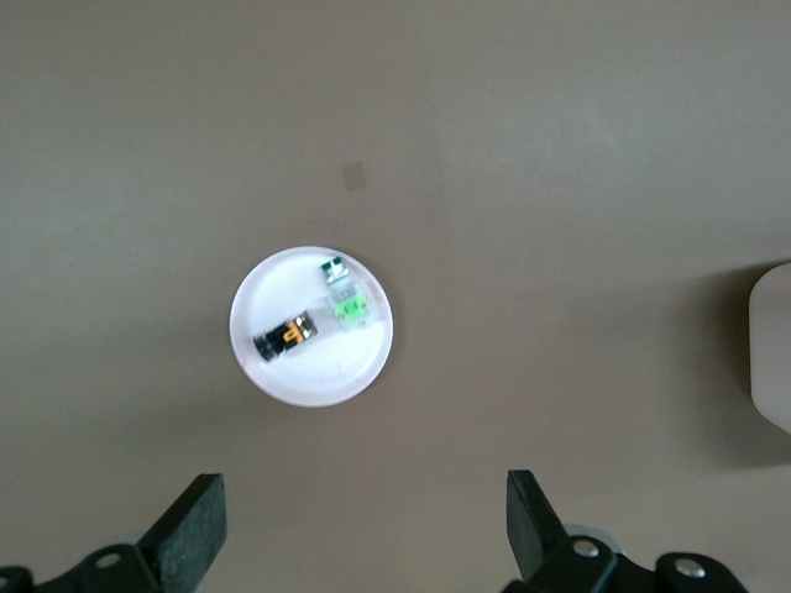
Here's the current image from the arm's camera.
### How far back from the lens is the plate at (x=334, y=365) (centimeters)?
Around 56.9 cm.

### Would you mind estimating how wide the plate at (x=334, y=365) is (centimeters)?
Around 18.6 cm.

